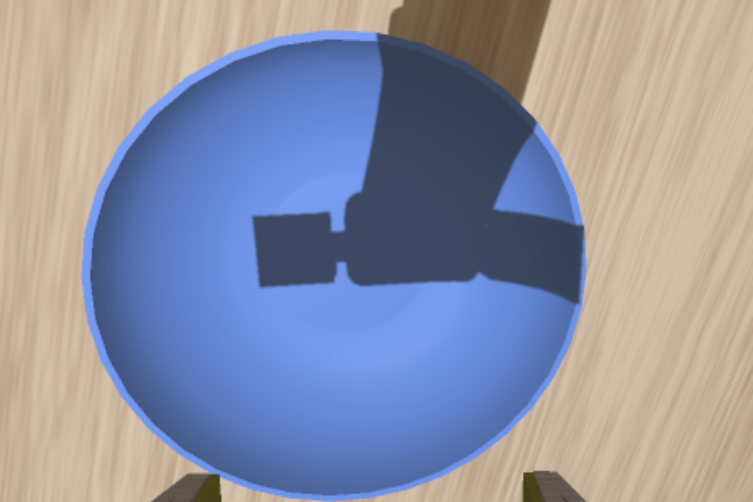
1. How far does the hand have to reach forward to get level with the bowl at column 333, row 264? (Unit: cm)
14.6cm.
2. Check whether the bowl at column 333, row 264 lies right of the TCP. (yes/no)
No.
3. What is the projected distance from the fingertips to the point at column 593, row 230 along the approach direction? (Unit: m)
0.168m.
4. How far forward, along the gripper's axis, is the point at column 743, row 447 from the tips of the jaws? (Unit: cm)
20.1cm.
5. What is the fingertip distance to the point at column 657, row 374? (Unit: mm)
245mm.
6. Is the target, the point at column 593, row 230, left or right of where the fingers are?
Right.
